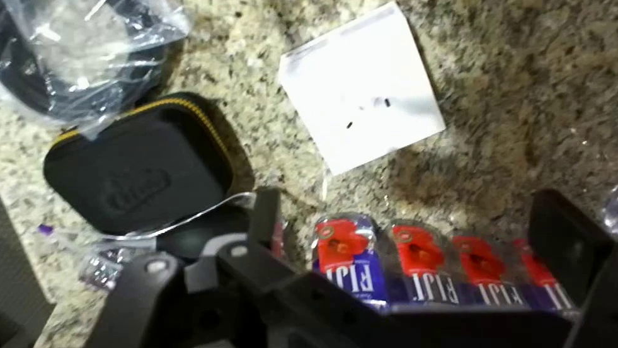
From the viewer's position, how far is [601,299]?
0.089 meters

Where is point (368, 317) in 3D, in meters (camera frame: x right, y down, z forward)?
(0.011, 0.026, 0.086)

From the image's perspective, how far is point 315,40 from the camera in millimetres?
366

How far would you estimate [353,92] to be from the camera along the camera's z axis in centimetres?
34.6

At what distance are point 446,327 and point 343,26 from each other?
306 mm

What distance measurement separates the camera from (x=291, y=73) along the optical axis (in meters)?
0.338

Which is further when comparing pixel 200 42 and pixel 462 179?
pixel 462 179

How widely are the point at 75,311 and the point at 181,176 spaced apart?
25.8cm

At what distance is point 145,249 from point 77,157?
0.359 feet

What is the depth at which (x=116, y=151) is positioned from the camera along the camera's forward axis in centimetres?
36.3

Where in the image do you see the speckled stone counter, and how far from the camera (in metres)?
(546,60), 0.383 metres

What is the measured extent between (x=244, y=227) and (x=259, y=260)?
34.1 cm

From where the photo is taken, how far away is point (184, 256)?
42.9 centimetres

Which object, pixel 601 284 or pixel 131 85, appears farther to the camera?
pixel 131 85

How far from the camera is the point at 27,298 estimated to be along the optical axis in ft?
5.882

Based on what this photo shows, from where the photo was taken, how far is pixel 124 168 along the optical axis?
1.213ft

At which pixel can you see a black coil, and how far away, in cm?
(77, 36), 34.3 cm

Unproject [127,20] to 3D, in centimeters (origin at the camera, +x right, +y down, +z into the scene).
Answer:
(-12.4, -10.5, 31.9)

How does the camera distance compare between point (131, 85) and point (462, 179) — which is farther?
point (462, 179)
